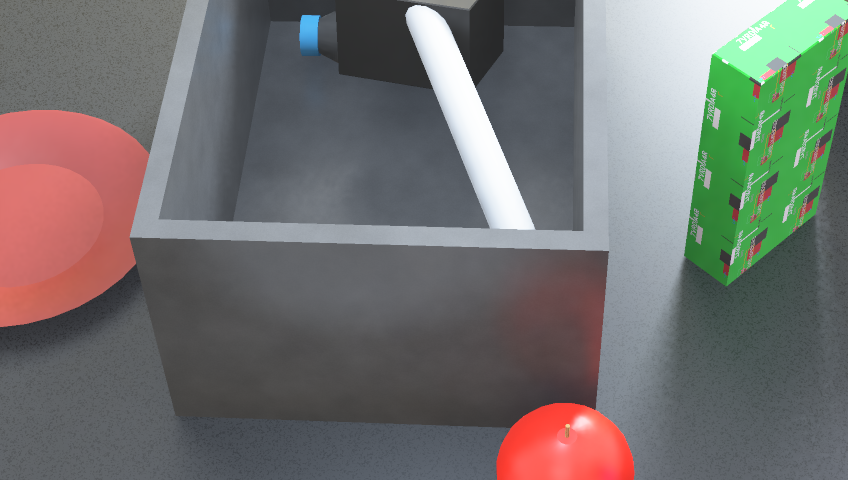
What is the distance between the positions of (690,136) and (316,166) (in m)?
0.267

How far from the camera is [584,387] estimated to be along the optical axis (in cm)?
96.0

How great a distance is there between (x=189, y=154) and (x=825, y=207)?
0.439 meters

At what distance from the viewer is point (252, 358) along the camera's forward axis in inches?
37.76

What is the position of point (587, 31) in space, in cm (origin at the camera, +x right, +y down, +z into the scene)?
(9.9, -12.6, 97.9)

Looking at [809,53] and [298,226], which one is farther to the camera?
[809,53]

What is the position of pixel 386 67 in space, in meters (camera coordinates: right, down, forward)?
(-0.025, -0.117, 1.096)

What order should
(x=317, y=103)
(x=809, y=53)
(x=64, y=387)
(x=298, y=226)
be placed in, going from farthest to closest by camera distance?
(x=317, y=103) > (x=64, y=387) > (x=809, y=53) > (x=298, y=226)

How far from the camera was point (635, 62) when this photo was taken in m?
1.207

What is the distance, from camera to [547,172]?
113.2cm

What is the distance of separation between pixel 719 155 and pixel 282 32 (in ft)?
1.294

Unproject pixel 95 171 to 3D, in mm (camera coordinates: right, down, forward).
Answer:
(-232, -48, 1141)

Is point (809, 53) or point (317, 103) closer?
point (809, 53)

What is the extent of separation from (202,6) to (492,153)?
7.96 inches

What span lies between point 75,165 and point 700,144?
0.443 m

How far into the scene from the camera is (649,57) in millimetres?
1210

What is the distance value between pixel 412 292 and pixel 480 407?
0.115m

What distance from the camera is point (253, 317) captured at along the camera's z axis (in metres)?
0.929

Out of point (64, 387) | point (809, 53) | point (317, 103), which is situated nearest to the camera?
point (809, 53)

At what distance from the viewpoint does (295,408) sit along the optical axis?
3.266 ft

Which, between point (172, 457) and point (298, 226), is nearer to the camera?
point (298, 226)

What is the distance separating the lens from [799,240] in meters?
1.088

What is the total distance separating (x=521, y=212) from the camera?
969 mm
